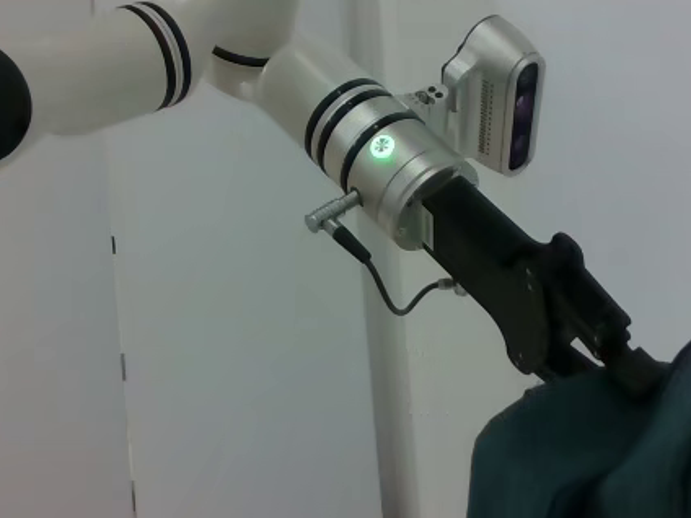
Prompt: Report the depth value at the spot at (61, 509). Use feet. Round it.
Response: 4

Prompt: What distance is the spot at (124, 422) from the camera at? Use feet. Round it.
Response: 4

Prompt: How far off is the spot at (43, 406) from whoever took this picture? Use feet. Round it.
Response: 4

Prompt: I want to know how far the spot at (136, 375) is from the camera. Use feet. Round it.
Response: 4

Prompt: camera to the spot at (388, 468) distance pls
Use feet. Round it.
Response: 4

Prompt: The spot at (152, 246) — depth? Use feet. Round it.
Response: 4

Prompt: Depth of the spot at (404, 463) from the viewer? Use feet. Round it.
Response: 4

